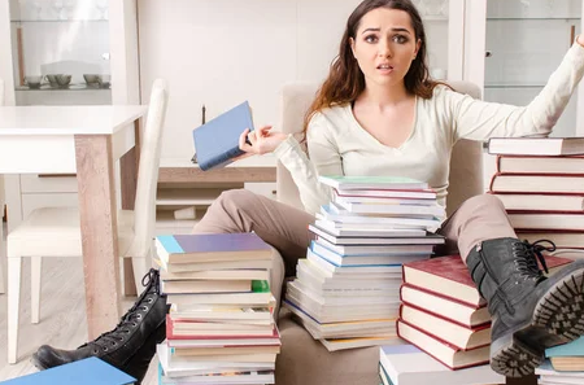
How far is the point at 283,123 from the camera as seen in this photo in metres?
2.20

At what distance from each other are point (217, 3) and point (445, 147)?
98.0 inches

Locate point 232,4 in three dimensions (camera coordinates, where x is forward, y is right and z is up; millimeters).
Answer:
(4187, -321, 1024)

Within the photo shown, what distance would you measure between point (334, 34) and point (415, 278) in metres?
2.83

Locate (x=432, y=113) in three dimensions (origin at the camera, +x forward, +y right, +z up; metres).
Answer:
(2.01, 0.37, 0.21)

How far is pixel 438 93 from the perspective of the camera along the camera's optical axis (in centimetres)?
207

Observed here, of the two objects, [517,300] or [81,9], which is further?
[81,9]

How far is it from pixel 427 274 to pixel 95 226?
1.06m

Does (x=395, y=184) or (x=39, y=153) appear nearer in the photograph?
(x=395, y=184)

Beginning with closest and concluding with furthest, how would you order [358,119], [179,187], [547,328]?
[547,328] → [358,119] → [179,187]

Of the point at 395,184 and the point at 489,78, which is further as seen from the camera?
the point at 489,78

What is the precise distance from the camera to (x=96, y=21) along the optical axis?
406 cm

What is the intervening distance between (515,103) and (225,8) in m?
1.65

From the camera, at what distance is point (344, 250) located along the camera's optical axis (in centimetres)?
155

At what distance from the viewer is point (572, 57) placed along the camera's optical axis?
175 centimetres

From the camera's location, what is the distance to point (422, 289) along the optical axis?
151 centimetres

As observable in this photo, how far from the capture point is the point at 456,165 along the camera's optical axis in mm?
2177

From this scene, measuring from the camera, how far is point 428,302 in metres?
1.48

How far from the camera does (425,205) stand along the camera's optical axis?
5.21 ft

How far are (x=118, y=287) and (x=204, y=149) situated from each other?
601 mm

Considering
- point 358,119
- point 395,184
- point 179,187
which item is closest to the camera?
point 395,184

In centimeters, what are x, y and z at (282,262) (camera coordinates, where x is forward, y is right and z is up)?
(185, -2, -17)

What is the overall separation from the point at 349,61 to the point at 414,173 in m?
0.38
